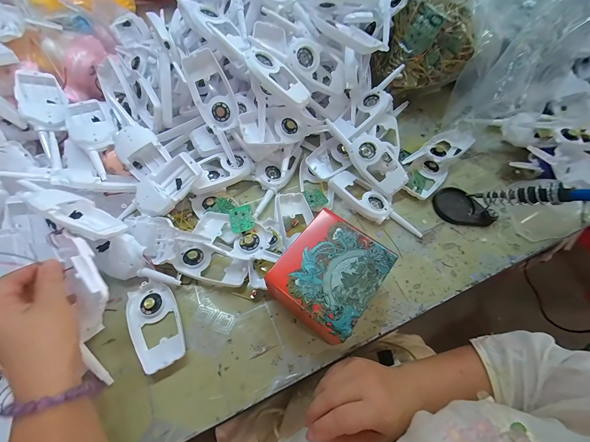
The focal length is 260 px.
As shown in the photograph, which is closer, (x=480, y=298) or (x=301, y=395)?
(x=301, y=395)

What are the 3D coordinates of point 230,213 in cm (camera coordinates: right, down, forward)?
(-9.5, -1.1, 38.2)

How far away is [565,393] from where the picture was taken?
9.64 inches

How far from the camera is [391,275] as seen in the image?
38.0 cm

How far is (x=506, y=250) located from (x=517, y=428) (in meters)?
0.284

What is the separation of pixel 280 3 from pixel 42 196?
419 mm

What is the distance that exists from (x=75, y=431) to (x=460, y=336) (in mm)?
1156

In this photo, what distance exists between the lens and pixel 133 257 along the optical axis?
34.5cm

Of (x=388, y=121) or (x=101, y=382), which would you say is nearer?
(x=101, y=382)

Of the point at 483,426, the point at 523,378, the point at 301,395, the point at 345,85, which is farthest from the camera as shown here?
the point at 345,85

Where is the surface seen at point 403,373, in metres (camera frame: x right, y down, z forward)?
(0.123, 0.173, 0.292)

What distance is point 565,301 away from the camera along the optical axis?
1117 mm

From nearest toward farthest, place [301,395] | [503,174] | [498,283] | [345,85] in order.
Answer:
[301,395] → [345,85] → [503,174] → [498,283]

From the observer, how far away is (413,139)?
0.514 meters

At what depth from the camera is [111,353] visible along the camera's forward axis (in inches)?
12.89

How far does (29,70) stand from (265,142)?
0.414 meters

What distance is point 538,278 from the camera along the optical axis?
1.135m

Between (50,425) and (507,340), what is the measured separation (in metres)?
0.469

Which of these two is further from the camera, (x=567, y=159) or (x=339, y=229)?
(x=567, y=159)

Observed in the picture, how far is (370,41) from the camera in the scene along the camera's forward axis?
14.91 inches

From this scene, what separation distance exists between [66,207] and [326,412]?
380mm

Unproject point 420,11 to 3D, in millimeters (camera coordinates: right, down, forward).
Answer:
(203, -340, 418)

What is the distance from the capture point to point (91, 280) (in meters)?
0.282
